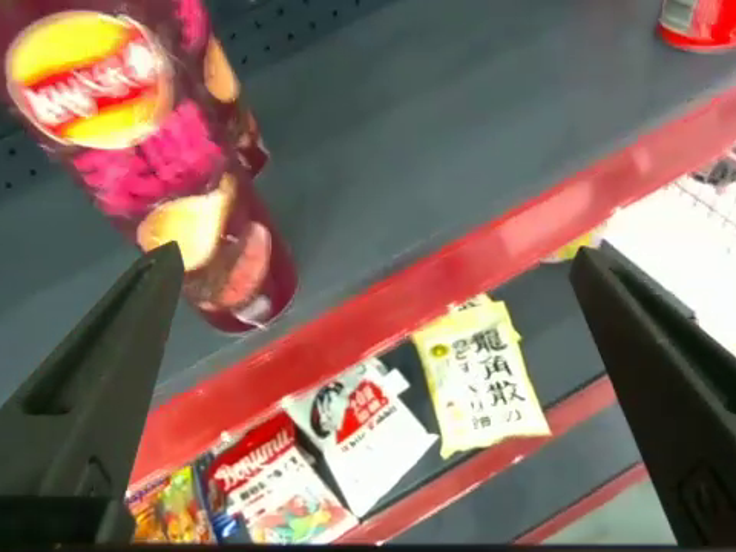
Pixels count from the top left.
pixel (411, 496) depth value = 60.5 centimetres
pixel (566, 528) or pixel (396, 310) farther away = Pixel (566, 528)
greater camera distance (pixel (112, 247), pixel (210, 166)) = Pixel (112, 247)
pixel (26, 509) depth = 5.9 centimetres
